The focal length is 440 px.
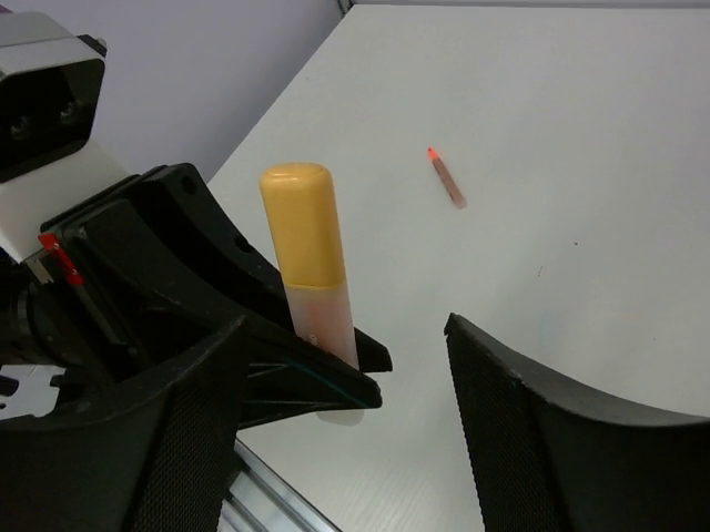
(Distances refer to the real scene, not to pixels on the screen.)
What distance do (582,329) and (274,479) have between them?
32.3 centimetres

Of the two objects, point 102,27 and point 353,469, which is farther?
point 102,27

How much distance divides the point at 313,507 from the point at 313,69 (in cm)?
66.5

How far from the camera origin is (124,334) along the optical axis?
0.152 m

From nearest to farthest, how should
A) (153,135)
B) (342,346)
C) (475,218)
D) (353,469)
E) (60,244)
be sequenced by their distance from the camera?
(60,244), (342,346), (353,469), (475,218), (153,135)

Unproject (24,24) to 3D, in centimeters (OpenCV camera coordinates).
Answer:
(-9.7, -7.2, 12.7)

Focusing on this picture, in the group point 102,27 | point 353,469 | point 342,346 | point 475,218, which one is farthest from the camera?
point 102,27

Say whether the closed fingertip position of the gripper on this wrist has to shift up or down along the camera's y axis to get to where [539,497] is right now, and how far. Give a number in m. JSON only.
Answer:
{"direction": "down", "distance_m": 0.020}

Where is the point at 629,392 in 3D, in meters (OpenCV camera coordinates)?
(0.226, 0.103, 0.350)

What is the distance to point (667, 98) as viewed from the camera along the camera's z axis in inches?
18.52

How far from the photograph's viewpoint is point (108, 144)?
0.618 m

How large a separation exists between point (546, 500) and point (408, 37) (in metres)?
0.749

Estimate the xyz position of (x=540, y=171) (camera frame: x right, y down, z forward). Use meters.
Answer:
(0.211, -0.108, 0.484)

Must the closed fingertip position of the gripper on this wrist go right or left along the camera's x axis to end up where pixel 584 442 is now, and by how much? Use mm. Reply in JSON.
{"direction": "right", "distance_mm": 35}

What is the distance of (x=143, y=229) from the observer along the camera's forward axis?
14.9 centimetres

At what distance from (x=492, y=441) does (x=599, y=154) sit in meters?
0.463

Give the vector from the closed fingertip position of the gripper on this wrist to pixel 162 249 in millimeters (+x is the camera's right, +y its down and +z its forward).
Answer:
(-65, -27, 3)

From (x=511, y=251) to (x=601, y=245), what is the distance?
0.272 feet

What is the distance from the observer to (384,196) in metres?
0.548

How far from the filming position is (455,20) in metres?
0.674

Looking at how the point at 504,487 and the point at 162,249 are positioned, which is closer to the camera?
the point at 504,487

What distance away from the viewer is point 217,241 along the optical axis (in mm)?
173

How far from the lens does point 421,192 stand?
1.742 ft

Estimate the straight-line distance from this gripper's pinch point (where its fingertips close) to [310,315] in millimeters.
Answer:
14

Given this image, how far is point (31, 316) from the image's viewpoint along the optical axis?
0.176 m

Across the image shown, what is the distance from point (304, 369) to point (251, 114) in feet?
2.358
